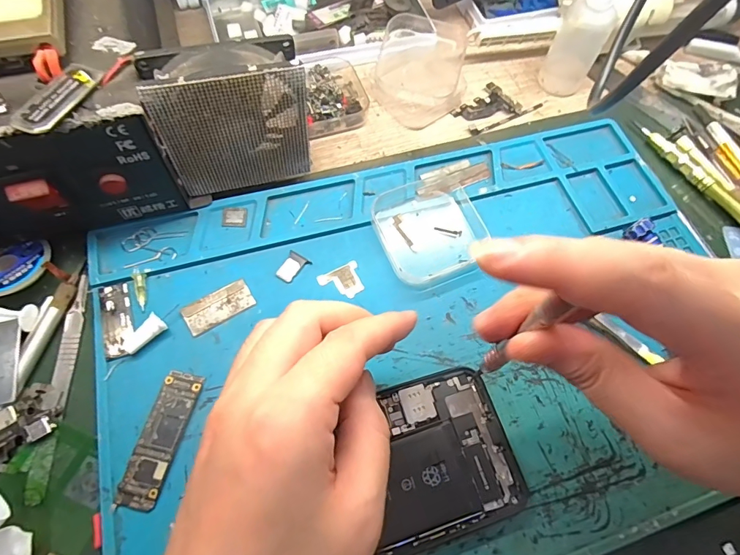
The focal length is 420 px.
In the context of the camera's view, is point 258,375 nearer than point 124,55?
Yes

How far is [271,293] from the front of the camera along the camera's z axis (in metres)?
0.247

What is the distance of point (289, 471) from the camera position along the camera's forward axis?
4.99 inches

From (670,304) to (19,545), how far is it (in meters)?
0.265

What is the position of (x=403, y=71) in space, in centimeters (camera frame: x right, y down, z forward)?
(2.7, -16.6, 33.7)

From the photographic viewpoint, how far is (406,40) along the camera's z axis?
0.324 meters

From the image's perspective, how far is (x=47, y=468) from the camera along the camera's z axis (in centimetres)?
20.1

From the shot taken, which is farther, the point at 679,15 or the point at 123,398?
the point at 679,15

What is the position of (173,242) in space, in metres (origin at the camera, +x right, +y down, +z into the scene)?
(-0.121, -0.021, 0.257)

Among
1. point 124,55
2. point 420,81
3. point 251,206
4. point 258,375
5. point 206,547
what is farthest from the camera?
point 420,81

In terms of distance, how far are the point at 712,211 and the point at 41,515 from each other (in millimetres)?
439

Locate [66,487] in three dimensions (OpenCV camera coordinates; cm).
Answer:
(-14.4, 10.0, 19.9)

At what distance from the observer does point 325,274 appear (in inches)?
9.97

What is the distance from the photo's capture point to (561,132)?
0.311 meters

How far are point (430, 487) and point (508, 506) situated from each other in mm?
39

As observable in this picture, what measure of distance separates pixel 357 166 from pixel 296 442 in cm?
21.2

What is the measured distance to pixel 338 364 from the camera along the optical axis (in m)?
0.151

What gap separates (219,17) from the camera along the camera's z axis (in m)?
0.350

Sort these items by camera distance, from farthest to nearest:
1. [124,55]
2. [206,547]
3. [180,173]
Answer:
[180,173]
[124,55]
[206,547]

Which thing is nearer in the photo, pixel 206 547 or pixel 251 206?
pixel 206 547

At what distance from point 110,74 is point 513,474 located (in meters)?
0.277

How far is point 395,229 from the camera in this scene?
266 millimetres

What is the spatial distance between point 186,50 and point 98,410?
18.6 cm
